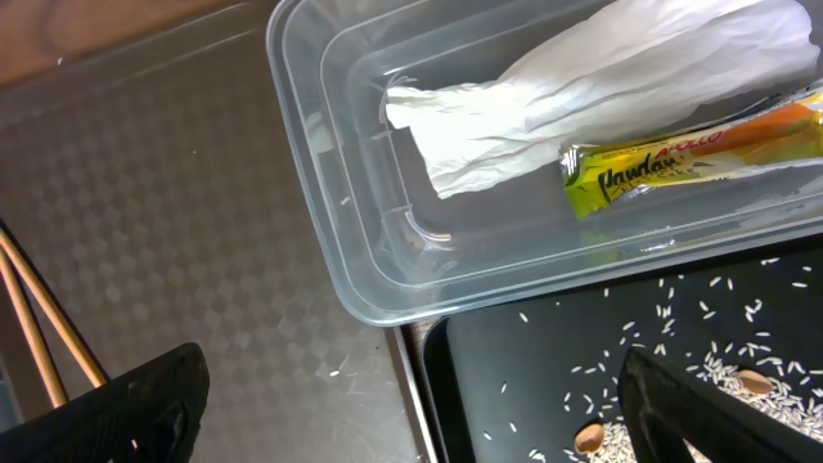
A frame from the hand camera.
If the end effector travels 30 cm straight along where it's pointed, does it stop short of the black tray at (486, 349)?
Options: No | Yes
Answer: No
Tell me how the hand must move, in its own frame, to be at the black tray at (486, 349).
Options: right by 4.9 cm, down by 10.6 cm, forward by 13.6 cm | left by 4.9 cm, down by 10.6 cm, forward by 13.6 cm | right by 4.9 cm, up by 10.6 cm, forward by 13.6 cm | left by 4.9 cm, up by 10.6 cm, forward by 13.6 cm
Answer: right by 4.9 cm, down by 10.6 cm, forward by 13.6 cm
